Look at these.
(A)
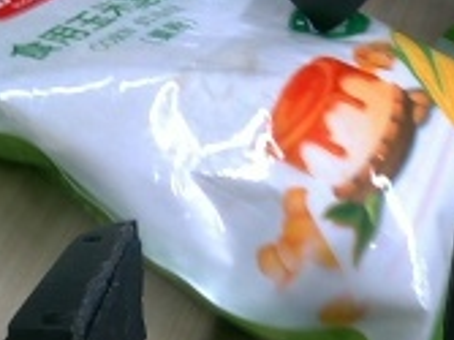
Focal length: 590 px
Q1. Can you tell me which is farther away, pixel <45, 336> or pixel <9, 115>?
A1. pixel <9, 115>

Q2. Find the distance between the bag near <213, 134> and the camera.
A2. 0.132 meters

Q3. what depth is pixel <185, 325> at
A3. 0.150 meters

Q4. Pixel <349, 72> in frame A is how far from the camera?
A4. 0.143 meters

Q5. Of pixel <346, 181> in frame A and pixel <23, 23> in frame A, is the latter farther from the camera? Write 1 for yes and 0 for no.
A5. 1

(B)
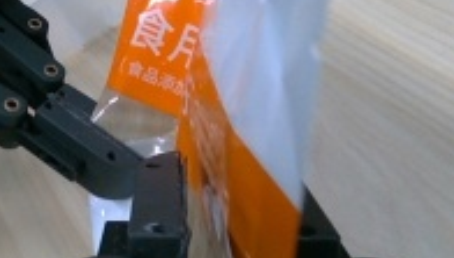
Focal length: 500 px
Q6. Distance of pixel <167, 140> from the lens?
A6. 0.163 meters

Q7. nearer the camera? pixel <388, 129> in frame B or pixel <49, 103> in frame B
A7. pixel <49, 103> in frame B

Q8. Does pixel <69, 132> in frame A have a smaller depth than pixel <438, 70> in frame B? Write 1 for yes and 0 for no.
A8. 1

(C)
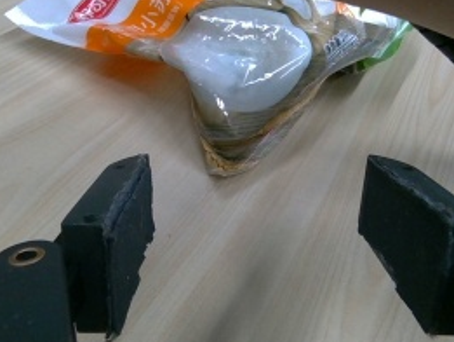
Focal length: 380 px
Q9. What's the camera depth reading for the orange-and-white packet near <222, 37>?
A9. 0.227 meters

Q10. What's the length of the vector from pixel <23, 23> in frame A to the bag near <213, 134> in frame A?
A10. 0.064 meters

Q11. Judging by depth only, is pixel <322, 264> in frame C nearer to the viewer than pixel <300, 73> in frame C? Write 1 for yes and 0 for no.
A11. 1

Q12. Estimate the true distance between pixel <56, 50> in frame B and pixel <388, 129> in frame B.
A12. 0.202 meters

